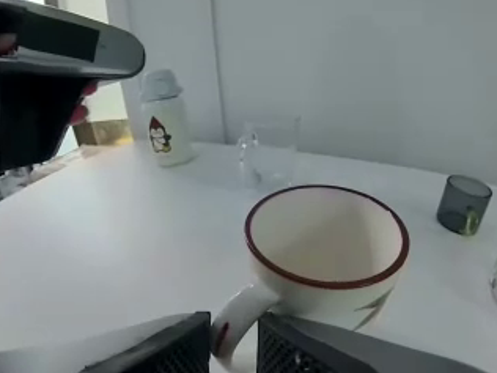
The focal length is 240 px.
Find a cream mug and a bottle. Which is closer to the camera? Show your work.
Cream mug: at (327, 251), depth ~ 12.8 cm
Bottle: at (164, 114), depth ~ 41.5 cm
Depths: 12.8 < 41.5
Closer: cream mug
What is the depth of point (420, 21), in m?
0.323
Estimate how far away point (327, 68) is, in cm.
46.1
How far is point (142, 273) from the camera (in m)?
0.226
